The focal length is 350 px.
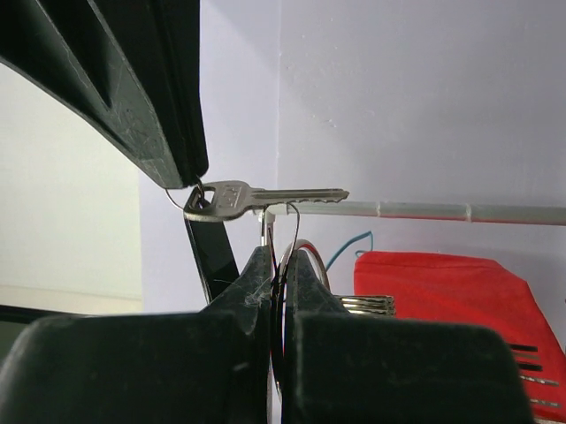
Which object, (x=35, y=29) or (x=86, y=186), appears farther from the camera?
(x=86, y=186)

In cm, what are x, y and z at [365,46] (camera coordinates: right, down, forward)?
(16.8, -34.1, 70.1)

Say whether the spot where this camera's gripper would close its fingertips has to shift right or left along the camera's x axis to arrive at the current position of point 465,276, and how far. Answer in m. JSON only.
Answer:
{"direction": "right", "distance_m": 0.294}

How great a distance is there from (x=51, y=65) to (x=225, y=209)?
76 millimetres

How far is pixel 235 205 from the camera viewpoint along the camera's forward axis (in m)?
0.117

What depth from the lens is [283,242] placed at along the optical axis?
772mm

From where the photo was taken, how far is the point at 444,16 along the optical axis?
2.175ft

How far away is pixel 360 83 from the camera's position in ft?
2.339

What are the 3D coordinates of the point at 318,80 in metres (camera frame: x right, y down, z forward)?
(0.075, -0.281, 0.731)

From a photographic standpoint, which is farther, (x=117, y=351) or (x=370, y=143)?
(x=370, y=143)

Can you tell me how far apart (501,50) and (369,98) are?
25.5cm

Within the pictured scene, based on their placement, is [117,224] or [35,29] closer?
[35,29]

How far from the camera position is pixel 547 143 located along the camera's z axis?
25.58 inches

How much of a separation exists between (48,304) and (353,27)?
114.0 cm

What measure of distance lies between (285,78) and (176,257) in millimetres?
496

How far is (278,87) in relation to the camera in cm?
75.2

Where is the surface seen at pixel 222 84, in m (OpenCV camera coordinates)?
(-0.137, -0.291, 0.778)

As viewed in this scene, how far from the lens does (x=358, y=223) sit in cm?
74.4

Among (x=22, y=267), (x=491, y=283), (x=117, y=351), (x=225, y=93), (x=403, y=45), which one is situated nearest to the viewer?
(x=117, y=351)

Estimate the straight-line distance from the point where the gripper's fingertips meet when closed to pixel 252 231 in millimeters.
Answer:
657

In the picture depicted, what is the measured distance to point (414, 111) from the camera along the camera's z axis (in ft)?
2.287

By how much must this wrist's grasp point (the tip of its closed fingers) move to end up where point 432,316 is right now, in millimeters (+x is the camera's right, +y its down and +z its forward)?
(219, 134, 353)

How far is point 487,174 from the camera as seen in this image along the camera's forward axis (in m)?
0.681

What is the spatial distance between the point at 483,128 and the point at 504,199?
0.478ft

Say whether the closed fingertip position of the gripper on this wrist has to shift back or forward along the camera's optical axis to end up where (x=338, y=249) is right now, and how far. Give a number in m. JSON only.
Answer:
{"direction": "forward", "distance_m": 0.608}

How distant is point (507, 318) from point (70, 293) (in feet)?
3.613

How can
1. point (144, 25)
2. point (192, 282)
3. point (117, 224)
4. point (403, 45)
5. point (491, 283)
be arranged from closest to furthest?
point (144, 25) < point (491, 283) < point (403, 45) < point (192, 282) < point (117, 224)
